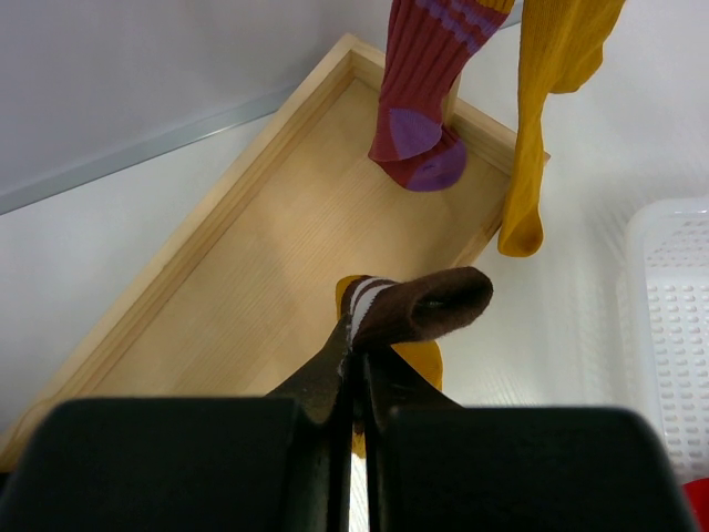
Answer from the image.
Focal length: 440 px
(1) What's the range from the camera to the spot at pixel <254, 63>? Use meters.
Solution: Roughly 0.449 meters
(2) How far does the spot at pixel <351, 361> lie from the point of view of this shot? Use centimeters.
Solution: Roughly 10.3 centimeters
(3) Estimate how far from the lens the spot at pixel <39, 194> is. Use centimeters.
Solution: Roughly 48.7 centimeters
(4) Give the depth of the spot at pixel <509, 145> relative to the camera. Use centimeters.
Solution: Roughly 39.1 centimeters
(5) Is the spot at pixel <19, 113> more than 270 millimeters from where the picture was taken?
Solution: Yes
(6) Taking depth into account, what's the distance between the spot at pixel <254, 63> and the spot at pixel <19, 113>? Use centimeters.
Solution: Roughly 22.6 centimeters
